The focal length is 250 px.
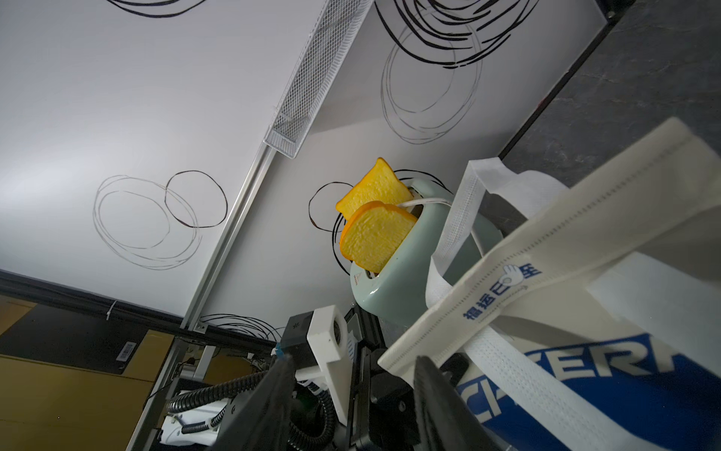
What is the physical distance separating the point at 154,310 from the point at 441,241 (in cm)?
72.2

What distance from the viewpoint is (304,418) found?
239 mm

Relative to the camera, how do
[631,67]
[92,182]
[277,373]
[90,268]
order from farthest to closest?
[90,268] → [92,182] → [631,67] → [277,373]

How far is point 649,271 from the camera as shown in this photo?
120mm

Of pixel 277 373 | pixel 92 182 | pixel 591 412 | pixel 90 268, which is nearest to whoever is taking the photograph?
pixel 277 373

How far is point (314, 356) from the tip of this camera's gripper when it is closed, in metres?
0.112

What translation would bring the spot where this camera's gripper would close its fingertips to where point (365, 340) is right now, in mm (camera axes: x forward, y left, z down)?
(174, -13, 65)

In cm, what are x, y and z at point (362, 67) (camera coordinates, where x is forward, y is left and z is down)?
(44.5, -1.8, -25.9)

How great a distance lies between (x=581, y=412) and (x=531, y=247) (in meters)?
0.081

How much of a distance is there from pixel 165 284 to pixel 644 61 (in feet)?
3.071

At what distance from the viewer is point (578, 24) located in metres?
0.456

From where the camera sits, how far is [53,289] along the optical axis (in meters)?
0.537

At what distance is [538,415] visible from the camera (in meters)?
0.136

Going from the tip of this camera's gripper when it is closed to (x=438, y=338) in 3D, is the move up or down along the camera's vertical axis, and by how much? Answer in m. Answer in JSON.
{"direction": "down", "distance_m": 0.018}

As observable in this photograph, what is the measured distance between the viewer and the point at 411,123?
503 mm

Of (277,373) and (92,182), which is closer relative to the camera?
(277,373)

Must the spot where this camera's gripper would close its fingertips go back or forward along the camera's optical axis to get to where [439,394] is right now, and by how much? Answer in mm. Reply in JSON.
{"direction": "back", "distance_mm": 23}

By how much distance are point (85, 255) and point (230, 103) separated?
43.9cm

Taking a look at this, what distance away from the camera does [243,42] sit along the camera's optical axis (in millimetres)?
398

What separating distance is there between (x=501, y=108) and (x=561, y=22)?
151mm

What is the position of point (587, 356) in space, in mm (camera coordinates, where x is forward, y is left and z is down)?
(141, -132, 69)

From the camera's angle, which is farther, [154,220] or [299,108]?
[154,220]

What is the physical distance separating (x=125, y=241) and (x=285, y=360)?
0.626 meters

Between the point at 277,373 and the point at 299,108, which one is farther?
the point at 299,108

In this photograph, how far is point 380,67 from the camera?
44.9cm

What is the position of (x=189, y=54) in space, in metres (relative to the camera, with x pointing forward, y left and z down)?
(0.395, 0.257, -0.249)

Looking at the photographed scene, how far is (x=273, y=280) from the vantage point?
0.632m
